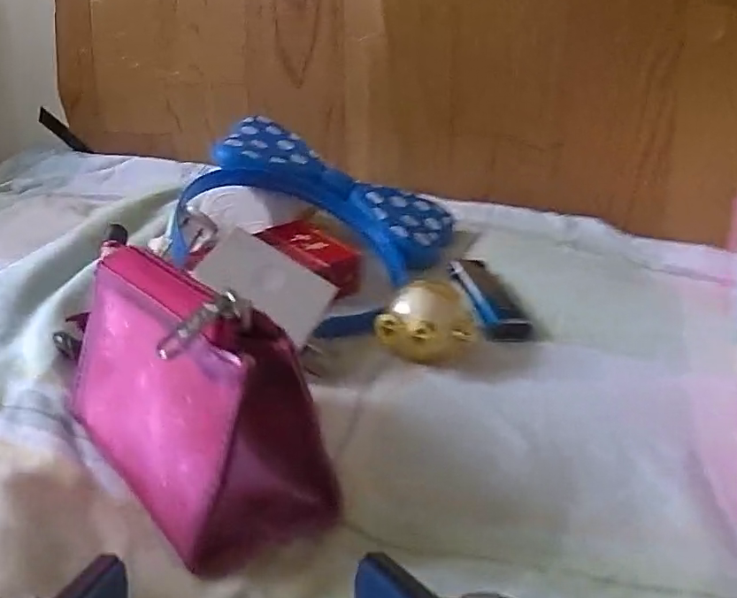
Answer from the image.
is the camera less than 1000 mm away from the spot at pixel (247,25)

yep

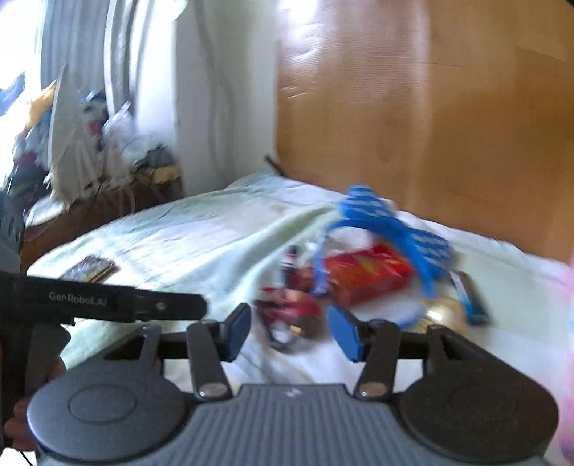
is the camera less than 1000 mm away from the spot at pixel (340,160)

yep

